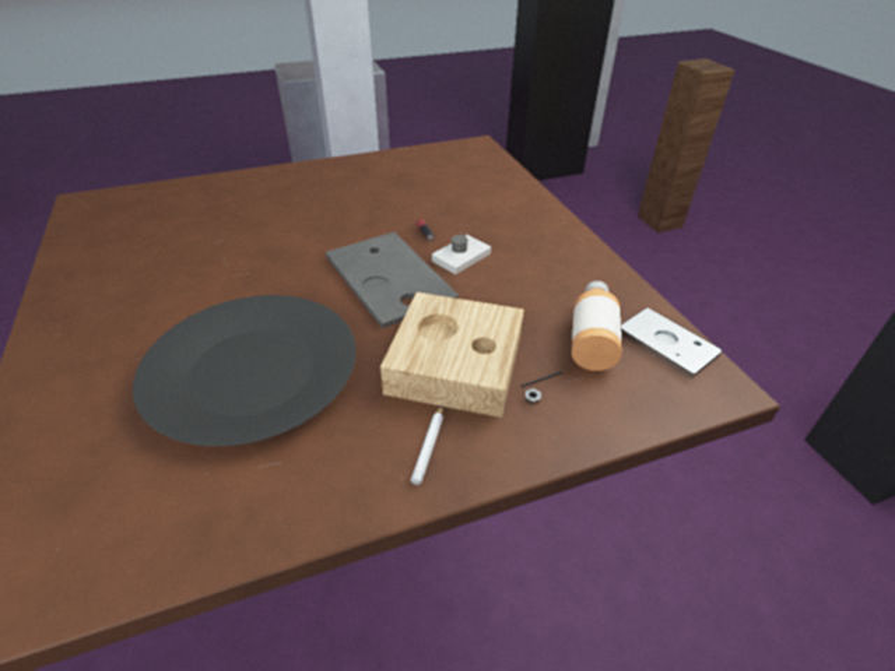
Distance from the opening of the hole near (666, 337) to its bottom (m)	0.008
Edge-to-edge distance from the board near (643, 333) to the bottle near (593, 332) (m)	0.009
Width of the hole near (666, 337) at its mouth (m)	0.030
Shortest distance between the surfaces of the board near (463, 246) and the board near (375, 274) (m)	0.017
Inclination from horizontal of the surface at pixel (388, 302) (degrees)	0
